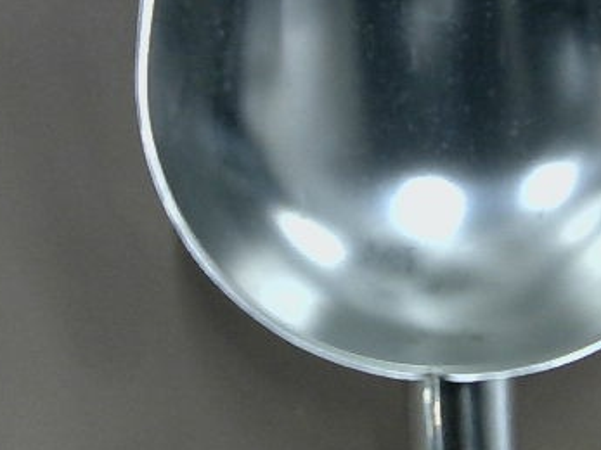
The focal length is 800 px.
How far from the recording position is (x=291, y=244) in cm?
15.1

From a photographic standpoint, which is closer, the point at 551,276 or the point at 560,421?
the point at 551,276

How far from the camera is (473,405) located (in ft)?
0.507

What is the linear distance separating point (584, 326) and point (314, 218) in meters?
0.054

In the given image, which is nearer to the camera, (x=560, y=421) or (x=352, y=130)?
(x=352, y=130)

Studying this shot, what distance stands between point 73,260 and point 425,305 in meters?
0.078

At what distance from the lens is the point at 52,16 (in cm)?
16.9

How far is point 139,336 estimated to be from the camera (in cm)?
18.0

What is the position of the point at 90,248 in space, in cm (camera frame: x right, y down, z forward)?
(-4.5, 0.5, 17.8)

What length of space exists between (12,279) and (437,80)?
0.101 metres

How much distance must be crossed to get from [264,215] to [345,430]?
0.192ft

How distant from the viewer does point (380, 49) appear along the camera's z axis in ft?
0.486

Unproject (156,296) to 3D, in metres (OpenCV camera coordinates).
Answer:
(-0.031, 0.015, 0.178)

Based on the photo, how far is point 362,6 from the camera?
5.81 inches

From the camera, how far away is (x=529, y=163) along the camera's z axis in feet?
0.486

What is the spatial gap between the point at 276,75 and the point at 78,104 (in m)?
0.048

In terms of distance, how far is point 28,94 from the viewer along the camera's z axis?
0.565ft

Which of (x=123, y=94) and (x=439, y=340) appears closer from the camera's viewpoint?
(x=439, y=340)

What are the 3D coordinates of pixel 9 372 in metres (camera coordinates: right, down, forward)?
(-0.064, 0.032, 0.184)

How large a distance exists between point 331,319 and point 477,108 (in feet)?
0.157

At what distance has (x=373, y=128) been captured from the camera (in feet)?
0.489
